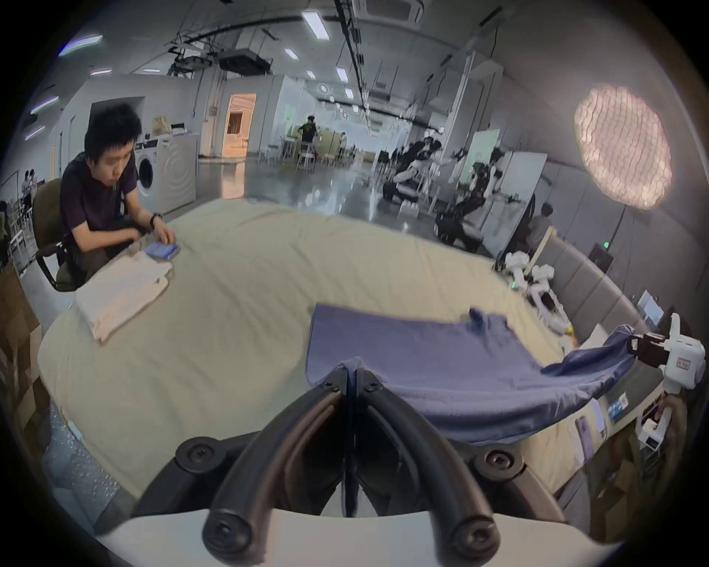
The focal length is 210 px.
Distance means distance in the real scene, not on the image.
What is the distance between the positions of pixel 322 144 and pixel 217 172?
3.380m

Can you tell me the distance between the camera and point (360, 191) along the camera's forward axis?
4.095 metres

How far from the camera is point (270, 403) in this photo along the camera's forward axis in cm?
27.1

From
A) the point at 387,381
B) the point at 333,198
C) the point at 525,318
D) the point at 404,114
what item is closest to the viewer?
the point at 387,381

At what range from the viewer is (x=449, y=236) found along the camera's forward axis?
254.3cm

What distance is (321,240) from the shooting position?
29.11 inches

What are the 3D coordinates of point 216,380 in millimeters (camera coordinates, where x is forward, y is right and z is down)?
(269, -225, 156)

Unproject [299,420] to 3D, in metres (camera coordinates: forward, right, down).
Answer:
(0.064, -0.020, 0.050)

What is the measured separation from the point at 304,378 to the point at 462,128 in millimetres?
6472

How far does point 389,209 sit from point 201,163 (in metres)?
5.206

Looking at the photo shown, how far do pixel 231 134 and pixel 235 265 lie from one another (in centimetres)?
739.3

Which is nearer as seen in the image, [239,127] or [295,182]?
[295,182]

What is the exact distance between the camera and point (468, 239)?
8.160 feet

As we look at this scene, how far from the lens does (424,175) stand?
3586 millimetres

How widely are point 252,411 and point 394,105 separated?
7.650 metres

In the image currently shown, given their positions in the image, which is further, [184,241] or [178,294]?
[184,241]

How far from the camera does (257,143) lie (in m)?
5.072

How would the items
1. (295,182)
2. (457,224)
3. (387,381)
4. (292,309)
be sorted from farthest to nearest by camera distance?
1. (295,182)
2. (457,224)
3. (292,309)
4. (387,381)

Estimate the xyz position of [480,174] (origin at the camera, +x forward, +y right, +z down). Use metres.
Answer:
(2.176, 1.648, -1.438)

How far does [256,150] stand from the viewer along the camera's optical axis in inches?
204.76

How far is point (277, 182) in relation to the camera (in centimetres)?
339.9

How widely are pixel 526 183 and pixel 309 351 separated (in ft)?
10.825

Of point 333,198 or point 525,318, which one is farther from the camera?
point 333,198
